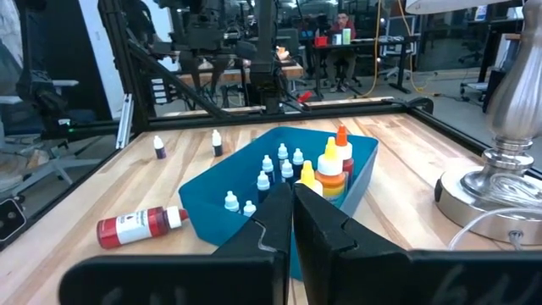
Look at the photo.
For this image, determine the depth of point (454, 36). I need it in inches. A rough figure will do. Approximately 162 inches.
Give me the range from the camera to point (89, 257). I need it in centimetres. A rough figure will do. It's 33 centimetres away.
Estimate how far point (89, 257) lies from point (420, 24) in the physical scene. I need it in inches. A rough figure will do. 196 inches or so.
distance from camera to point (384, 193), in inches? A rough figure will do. Around 16 inches.
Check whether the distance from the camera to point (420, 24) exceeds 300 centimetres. yes
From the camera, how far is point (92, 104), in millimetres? I'd estimate 3224 millimetres.
